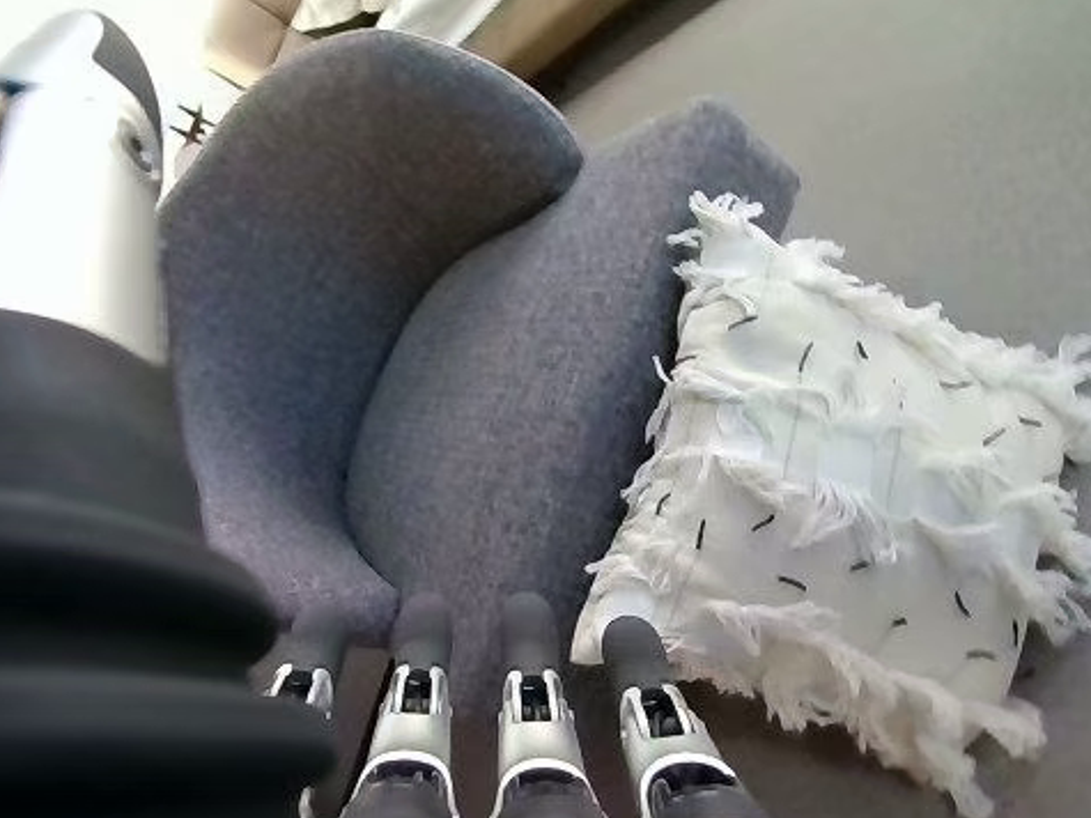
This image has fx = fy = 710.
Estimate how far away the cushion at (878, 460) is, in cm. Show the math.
Real size ≈ 36.3 cm
Edge pixels: (777, 719), (938, 308)
Apparent size = √((938 − 777)² + (719 − 308)²) = 441 px
Depth = focal length × real size ÷ apparent size = 710 × 36.3 ÷ 441 = 58.4 cm
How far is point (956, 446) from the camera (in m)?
0.566
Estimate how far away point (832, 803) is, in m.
0.718
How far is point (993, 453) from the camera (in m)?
0.575
